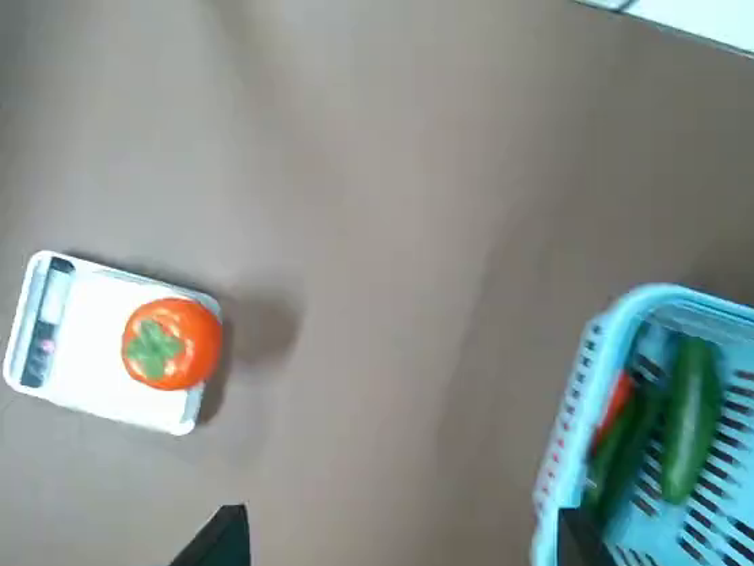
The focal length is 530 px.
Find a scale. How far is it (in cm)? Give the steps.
Position in the image: (80, 356)
Edge pixels: (92, 413), (131, 273)
Size in the image = sqrt((131 - 92)^2 + (413 - 273)^2) = 145 px
Real size: about 14.7 cm
Depth = focal length * real size / size in the image = 530 * 14.7 / 145 = 53.7 cm
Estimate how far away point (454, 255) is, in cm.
55.0
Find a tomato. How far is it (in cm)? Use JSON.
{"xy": [170, 345], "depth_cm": 45.3}
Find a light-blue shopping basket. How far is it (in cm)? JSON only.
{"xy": [709, 306], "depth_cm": 40.4}
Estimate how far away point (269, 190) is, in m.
0.546
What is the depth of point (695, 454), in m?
0.521
